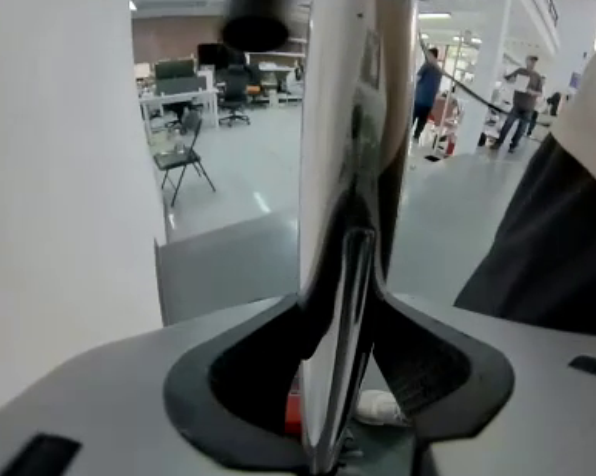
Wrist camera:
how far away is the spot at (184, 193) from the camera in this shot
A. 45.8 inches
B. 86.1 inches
B
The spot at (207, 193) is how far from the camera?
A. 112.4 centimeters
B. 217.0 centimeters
B
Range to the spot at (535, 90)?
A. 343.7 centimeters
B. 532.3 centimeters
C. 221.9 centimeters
C
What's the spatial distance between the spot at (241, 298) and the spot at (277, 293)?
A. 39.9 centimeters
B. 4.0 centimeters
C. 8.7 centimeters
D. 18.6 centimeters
D
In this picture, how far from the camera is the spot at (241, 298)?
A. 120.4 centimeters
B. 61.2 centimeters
A
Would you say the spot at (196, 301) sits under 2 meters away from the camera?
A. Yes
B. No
A
